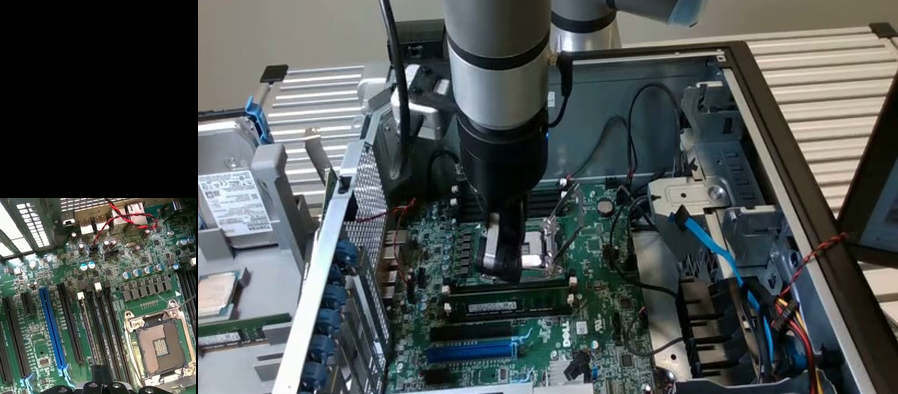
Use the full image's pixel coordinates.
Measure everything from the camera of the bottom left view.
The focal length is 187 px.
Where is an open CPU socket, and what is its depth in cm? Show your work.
Position in the image: (162, 345)
Opposite edges: (129, 356), (191, 340)
Size in the image = √((191 - 129)² + (356 - 340)²) = 64 px
Real size ≈ 7.9 cm
Depth = focal length · real size / size in the image = 187 · 7.9 / 64 = 23.1 cm
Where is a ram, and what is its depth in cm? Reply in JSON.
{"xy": [88, 327], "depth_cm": 21.3}
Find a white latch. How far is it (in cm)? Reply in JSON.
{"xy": [80, 296], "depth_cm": 19.4}
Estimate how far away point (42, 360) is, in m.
0.209
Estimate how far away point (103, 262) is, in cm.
22.0
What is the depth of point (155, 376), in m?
0.215
